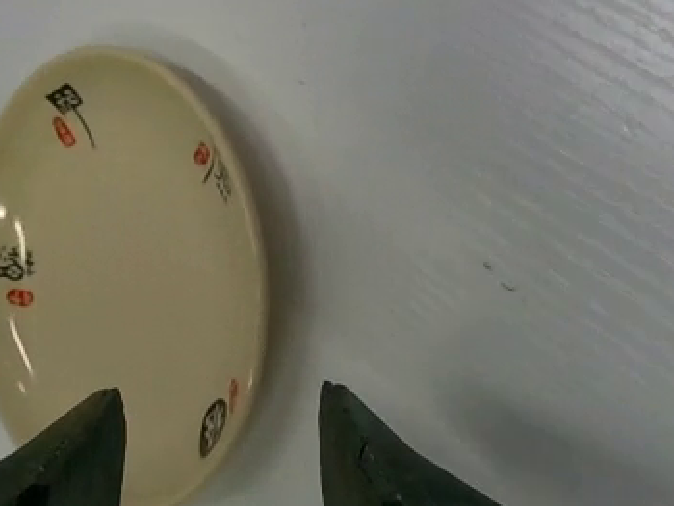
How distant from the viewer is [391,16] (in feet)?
0.624

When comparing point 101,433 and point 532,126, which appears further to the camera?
point 532,126

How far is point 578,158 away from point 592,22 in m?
0.027

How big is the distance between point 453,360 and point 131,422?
0.381 feet

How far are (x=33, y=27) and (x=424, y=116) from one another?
0.549 ft

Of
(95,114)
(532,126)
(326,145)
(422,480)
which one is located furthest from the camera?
(95,114)

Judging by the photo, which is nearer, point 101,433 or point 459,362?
point 101,433

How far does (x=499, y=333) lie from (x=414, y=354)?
23 mm

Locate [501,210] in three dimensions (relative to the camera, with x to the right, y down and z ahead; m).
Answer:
(0.036, -0.009, 0.176)

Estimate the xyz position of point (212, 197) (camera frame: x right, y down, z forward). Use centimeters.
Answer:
(-3.6, -1.6, 21.6)

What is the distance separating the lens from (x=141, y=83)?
0.229 metres

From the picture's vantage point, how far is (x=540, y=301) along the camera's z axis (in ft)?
0.563

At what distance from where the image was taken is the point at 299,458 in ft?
0.693

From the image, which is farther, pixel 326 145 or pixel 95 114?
pixel 95 114

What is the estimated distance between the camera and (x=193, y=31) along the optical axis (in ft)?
0.749

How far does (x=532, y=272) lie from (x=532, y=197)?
1.6 cm

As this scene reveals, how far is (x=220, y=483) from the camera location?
229 millimetres

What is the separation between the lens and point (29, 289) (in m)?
0.272

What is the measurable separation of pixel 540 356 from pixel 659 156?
0.156ft

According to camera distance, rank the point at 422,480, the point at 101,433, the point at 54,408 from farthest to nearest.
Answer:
1. the point at 54,408
2. the point at 101,433
3. the point at 422,480

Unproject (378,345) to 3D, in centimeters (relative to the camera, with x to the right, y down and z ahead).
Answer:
(1.0, 2.4, 19.5)

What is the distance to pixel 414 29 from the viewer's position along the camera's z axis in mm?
187

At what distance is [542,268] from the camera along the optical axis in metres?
0.171
